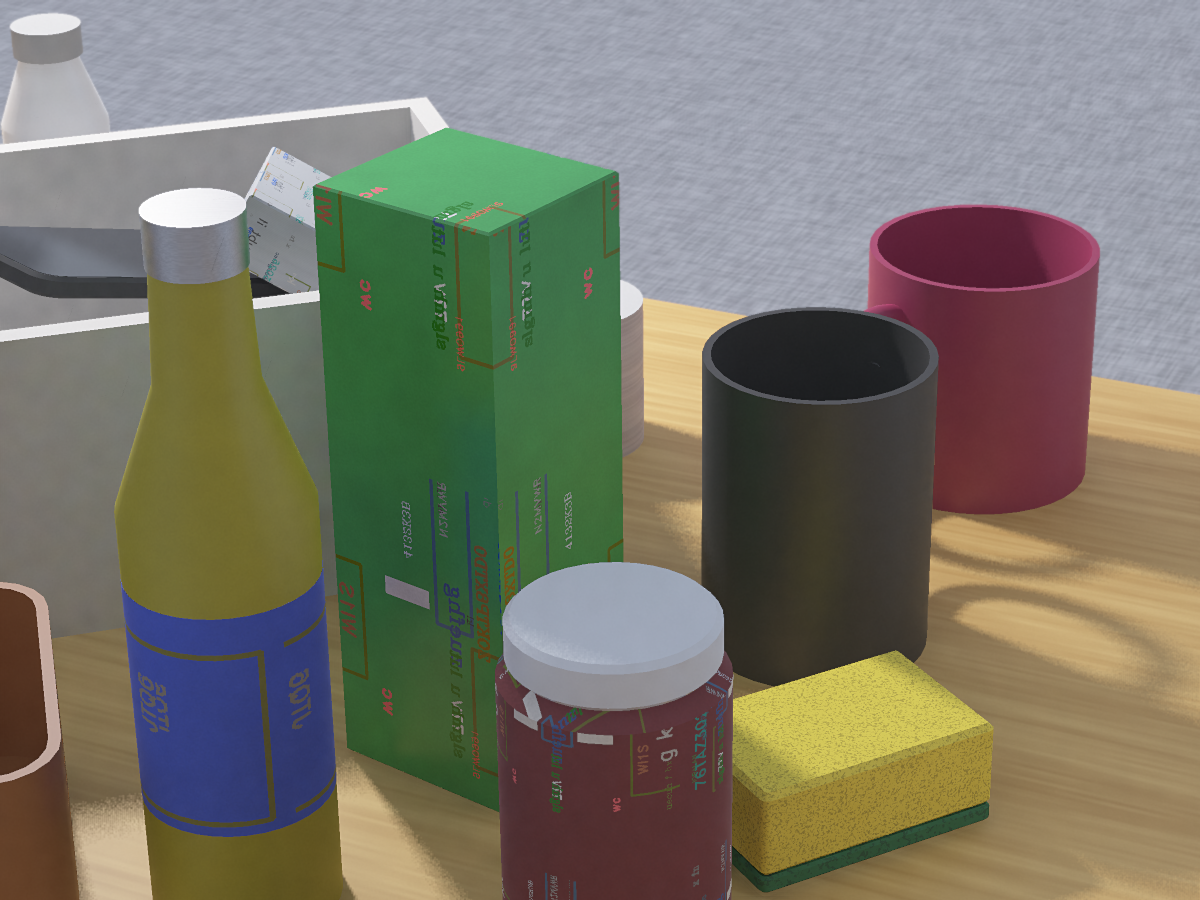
[request] Is the distance from the camera to the jar at (615,738) smaller than the distance from the camera to the mug at (818,488)?
[reply] yep
[request] How far does the mug at (818,488) sit from the jar at (615,738) in inches?
[reply] 8.0 inches
[request] Camera-to-bottle at (223,587) range in inches?
[reply] 32.7 inches
[request] what's the real distance the bottle at (223,587) to the box at (462,425)
In inches, please.
[reply] 4.0 inches
[request] What distance is the box at (462,425) from the camera at in inches?
[reply] 35.1 inches
[request] Estimate how far from the lens point (789,393) is. In inches, please.
[reply] 41.4 inches
[request] please estimate depth for point (415,676)
In inches, please.
[reply] 37.4 inches
